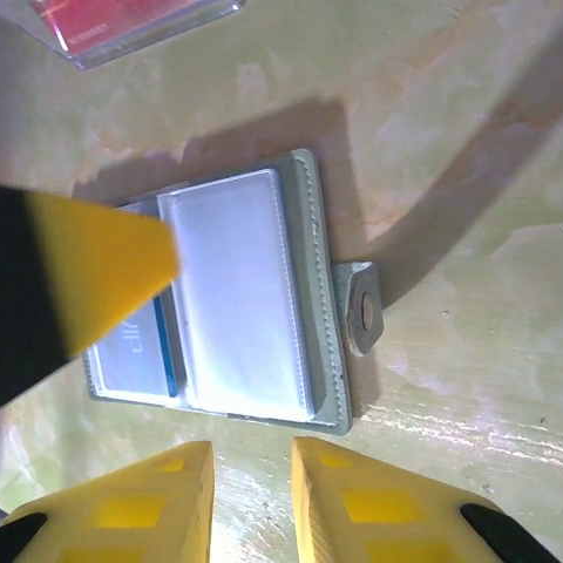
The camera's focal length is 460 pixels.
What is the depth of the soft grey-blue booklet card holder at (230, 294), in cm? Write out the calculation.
Real size ≈ 10.5 cm
Opposite edges: (223, 414), (260, 165)
Apparent size = √((260 - 223)² + (414 - 165)²) = 252 px
Depth = focal length · real size / apparent size = 460 · 10.5 / 252 = 19.2 cm
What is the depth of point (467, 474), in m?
0.147
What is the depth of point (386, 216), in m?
0.150
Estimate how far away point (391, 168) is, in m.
0.146
